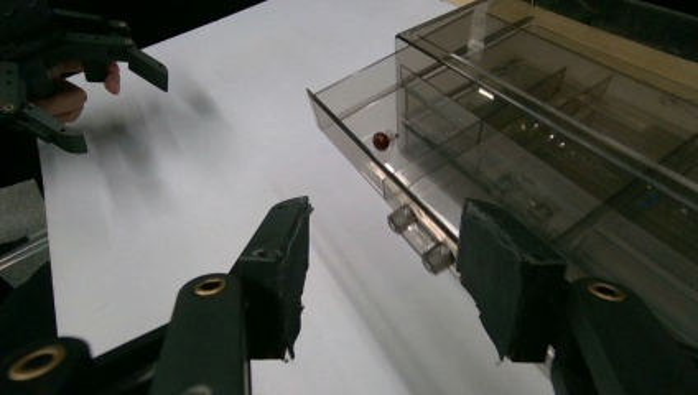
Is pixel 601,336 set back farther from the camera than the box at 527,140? Nope.
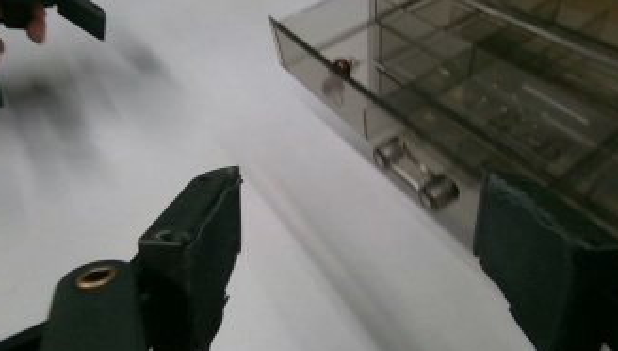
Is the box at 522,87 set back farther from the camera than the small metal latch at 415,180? Yep.
